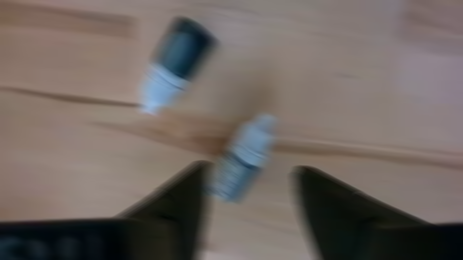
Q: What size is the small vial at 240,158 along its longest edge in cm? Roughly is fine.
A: 5 centimetres
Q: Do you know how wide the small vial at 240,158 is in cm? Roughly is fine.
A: 2 centimetres
